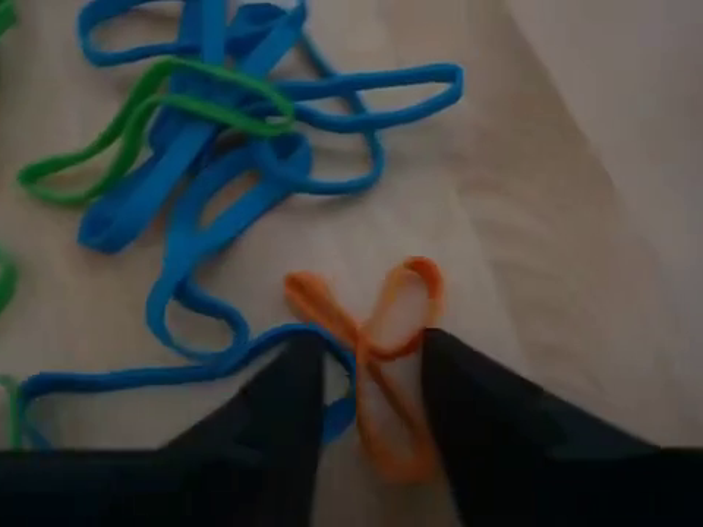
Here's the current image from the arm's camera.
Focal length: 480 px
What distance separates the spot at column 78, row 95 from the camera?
12.7 cm
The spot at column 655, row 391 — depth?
9.9 cm
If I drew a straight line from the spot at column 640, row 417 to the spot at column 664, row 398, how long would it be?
0.7 cm
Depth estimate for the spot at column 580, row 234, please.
11.2 cm
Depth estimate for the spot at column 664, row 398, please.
9.9 cm
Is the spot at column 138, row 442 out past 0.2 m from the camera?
No
